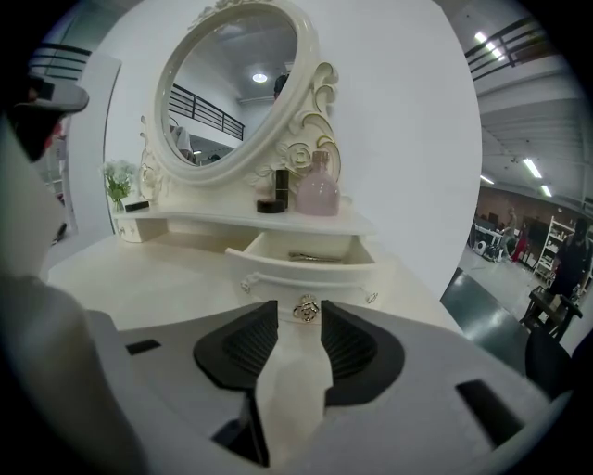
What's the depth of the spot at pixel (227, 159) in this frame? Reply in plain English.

Along the camera's viewing axis, the spot at pixel (227, 159) is 268 mm out.

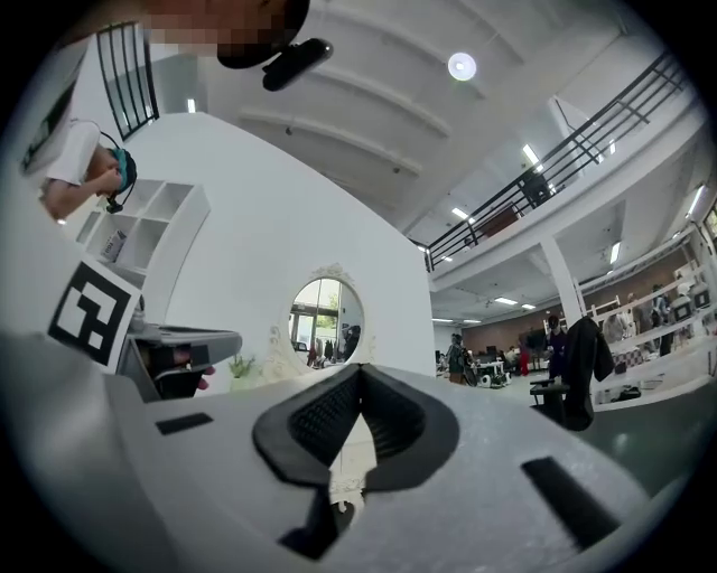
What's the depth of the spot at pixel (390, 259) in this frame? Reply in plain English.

Along the camera's viewing axis, the spot at pixel (390, 259) is 1381 mm out.

